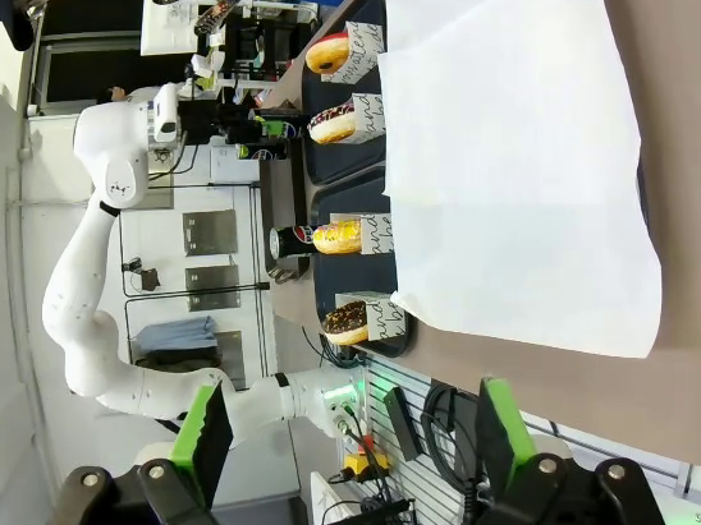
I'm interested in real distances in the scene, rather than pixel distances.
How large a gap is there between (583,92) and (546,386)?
0.812 ft

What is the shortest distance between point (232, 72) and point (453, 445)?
216.5 centimetres

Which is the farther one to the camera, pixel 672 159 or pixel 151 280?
pixel 151 280

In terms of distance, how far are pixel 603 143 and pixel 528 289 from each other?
0.453ft

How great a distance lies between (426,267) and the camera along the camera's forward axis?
0.496 metres

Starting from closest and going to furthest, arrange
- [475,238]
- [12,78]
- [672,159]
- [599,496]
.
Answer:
[599,496] < [672,159] < [475,238] < [12,78]

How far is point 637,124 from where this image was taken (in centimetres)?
27.5

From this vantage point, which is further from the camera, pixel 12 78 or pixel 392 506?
pixel 12 78

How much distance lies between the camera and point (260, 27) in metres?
2.276

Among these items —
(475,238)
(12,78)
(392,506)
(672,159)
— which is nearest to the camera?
(672,159)

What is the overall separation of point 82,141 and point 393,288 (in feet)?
1.675

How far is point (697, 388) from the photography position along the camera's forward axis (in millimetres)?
245

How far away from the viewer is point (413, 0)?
47.6cm

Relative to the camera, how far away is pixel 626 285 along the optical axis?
28.2 cm

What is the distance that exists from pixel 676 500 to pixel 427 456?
51.4 cm

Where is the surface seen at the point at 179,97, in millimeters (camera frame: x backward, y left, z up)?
(-630, 251, 245)

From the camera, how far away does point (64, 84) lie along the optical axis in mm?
2997

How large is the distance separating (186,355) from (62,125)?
1.943 m

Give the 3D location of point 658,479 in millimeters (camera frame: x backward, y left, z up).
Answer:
(-344, -297, -207)

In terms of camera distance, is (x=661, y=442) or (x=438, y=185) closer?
(x=661, y=442)

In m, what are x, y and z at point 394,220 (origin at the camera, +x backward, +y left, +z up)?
(-0.546, -0.052, 0.050)

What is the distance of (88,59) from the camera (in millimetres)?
3049

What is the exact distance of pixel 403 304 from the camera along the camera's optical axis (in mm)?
519
